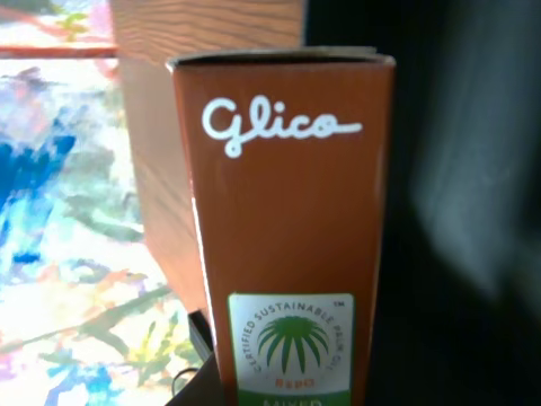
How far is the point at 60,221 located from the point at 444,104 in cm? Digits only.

113.5

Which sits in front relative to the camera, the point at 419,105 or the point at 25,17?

point at 419,105

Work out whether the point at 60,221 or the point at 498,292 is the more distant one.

point at 60,221

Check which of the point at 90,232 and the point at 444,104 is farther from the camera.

point at 90,232

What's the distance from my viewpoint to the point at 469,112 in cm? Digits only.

15.4

